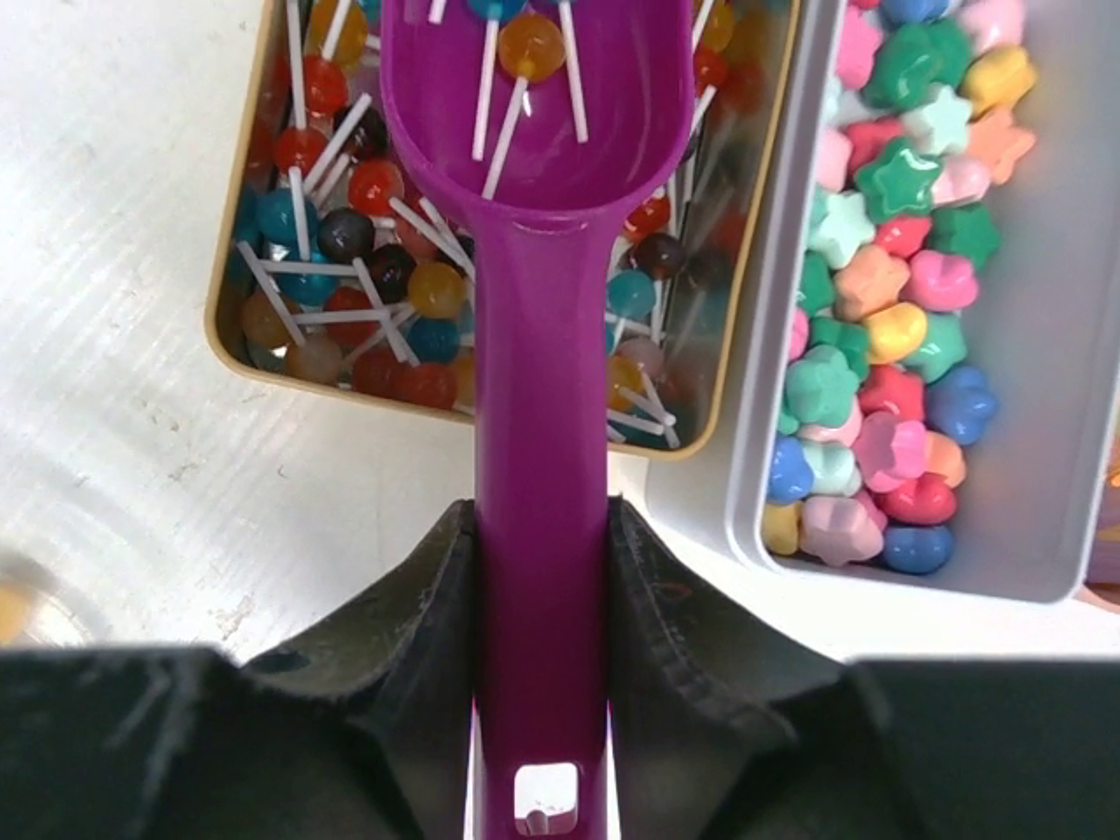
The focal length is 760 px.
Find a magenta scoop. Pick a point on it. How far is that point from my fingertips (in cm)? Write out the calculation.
Where the fingertips would meet: at (544, 517), depth ≈ 14.9 cm
Magenta scoop: at (573, 184), depth ≈ 14.0 cm
Ahead = object depth - fingertip depth = 14.0 - 14.9 = -0.9 cm
Right of the fingertips ≈ 0.5 cm
Down from the fingertips ≈ -6.3 cm
Straight-line distance = √(ahead² + right² + down²) = √((-0.9)² + 0.5² + (-6.3)²) = 6.4 cm
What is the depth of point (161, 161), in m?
0.192
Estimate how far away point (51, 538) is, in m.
0.190
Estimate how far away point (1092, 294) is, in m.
0.202
